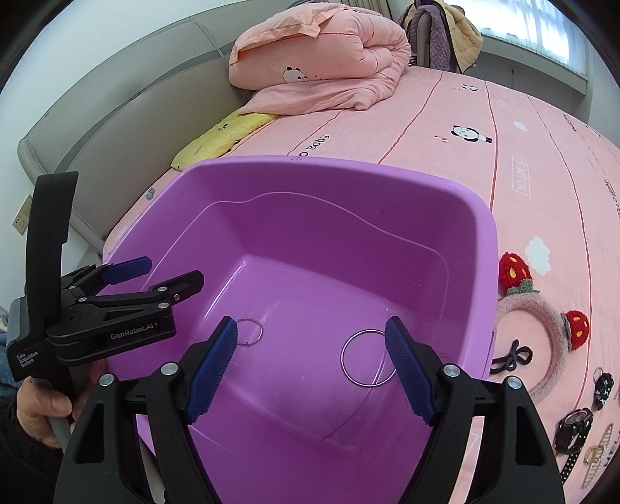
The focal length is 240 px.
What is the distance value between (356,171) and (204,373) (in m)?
0.175

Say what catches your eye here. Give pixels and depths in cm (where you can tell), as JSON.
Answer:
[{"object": "purple plastic tub", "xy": [484, 240], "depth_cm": 11.5}, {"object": "black bow tie", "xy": [512, 359]}, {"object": "black watch", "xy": [576, 425]}, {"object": "grey headboard", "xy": [116, 97]}]

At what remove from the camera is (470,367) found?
0.082 metres

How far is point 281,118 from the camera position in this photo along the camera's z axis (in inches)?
30.85

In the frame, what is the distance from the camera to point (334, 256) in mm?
290

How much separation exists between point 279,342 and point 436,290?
211 millimetres

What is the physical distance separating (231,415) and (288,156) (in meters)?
0.321

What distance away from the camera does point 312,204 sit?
24.0 cm

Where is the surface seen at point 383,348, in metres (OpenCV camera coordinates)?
(0.088, 0.102, 0.269)

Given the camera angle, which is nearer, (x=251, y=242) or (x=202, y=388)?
(x=202, y=388)

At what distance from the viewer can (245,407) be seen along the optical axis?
26.5 centimetres

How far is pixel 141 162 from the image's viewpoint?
0.687m

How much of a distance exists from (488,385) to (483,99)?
42.66 inches

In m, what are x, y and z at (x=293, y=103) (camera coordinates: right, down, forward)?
(-0.066, -0.583, 0.716)

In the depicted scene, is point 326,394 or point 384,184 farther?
point 326,394

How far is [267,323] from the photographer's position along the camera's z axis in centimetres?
32.9

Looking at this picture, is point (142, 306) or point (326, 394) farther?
point (326, 394)

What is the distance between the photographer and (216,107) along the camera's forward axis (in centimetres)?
80.4
